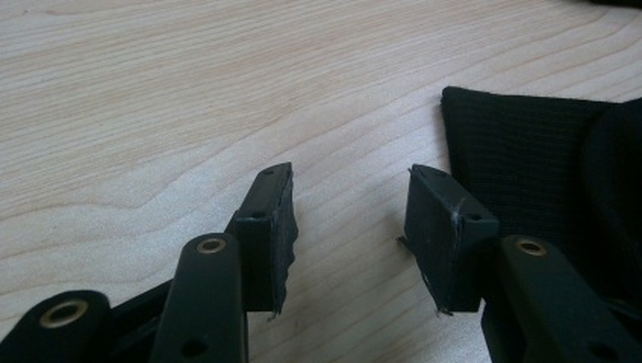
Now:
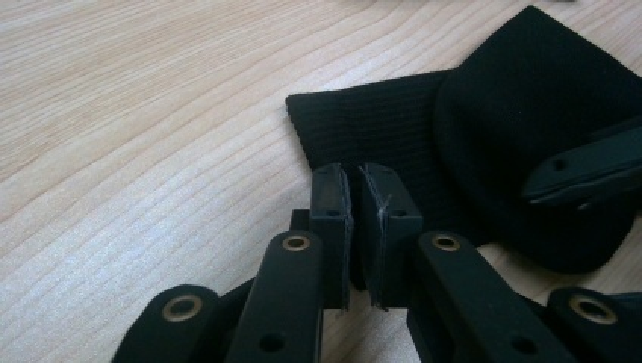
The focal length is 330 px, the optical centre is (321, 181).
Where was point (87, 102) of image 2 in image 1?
[322, 73]
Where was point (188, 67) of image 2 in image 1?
[412, 56]
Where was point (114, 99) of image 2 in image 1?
[346, 75]
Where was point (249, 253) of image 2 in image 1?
hidden
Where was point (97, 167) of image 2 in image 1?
[333, 135]
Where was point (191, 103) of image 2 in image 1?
[416, 91]
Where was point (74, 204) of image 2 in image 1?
[314, 166]
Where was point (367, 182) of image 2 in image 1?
on the gripper
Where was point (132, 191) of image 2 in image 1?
[364, 164]
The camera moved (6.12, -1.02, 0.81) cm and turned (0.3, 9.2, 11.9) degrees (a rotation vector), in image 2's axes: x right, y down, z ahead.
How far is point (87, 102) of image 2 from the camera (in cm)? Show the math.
Match in image 1: (322, 73)
Lens distortion: small
With the camera's turn undone = (322, 73) rotated by (-0.3, -9.2, -11.9) degrees = (246, 81)
Parallax in x = 246 − 87 = 159 px
Pixels from centre = 246 − 321 = -75 px
Depth = (focal length × move right − pixels from centre × move ahead) / parallax = (330 × 6.12 − (-75) × 0.81) / 159 = (2019.6 − (-60.75)) / 159 = 2080.35 / 159 = 13.1 cm
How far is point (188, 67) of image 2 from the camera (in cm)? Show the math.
Match in image 1: (412, 56)
Lens distortion: small
With the camera's turn undone = (412, 56) rotated by (-0.3, -9.2, -11.9) degrees = (331, 51)
Parallax in x = 331 − 188 = 143 px
Pixels from centre = 331 − 321 = 10 px
Depth = (focal length × move right − pixels from centre × move ahead) / parallax = (330 × 6.12 − 10 × 0.81) / 143 = (2019.6 − 8.1) / 143 = 2011.5 / 143 = 14.1 cm
